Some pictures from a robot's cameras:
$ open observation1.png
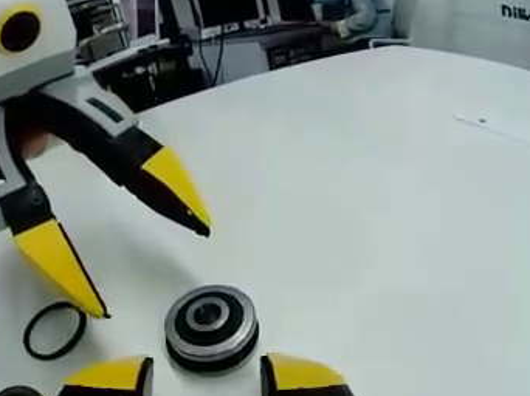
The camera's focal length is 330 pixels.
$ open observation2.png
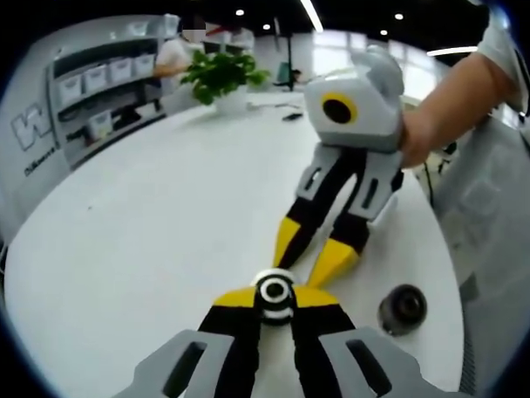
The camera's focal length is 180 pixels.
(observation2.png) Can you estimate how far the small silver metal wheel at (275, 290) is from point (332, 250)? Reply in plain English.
The vector from point (332, 250) to the small silver metal wheel at (275, 290) has a length of 0.051 meters.
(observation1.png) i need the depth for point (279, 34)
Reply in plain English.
From where the picture was taken, point (279, 34) is about 1.832 meters away.
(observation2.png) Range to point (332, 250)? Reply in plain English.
Seen from the camera, point (332, 250) lies at a depth of 0.120 meters.
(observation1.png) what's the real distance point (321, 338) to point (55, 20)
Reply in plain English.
Point (321, 338) and point (55, 20) sit about 0.206 meters from each other.
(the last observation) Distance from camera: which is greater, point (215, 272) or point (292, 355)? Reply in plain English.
For point (215, 272) versus point (292, 355), the deeper object is point (215, 272).
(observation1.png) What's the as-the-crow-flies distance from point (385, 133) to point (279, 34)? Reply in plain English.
Point (385, 133) and point (279, 34) sit about 1.755 meters from each other.
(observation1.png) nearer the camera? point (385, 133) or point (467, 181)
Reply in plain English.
Of point (385, 133) and point (467, 181), nearest the camera position is point (467, 181).
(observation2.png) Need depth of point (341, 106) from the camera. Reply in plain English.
The z-distance from the camera to point (341, 106) is 0.113 meters.
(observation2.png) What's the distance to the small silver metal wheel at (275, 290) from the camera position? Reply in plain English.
The small silver metal wheel at (275, 290) is at a depth of 0.123 meters.
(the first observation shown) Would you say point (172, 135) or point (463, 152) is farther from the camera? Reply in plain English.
Checking point (172, 135) against point (463, 152), the farther from the camera turns out to be point (172, 135).
